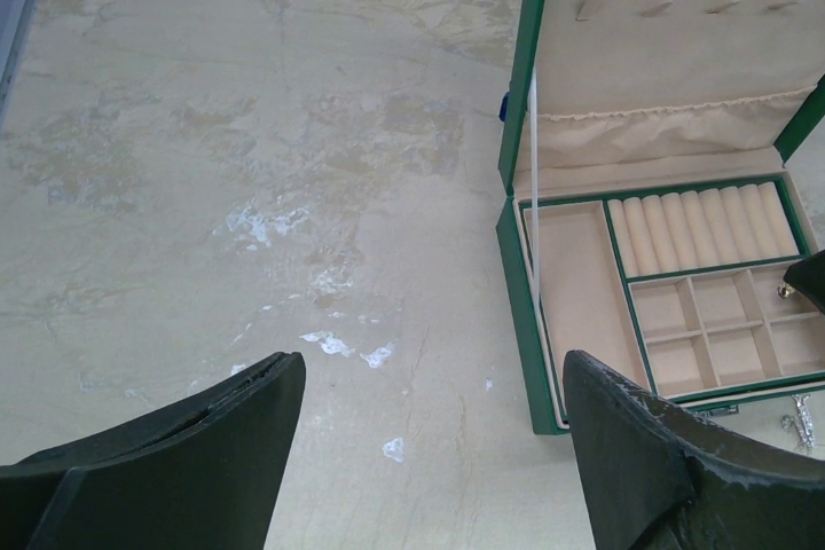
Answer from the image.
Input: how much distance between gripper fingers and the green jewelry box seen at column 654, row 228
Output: 27.4 cm
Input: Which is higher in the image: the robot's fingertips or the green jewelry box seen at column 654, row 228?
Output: the green jewelry box seen at column 654, row 228
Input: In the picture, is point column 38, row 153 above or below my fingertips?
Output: above
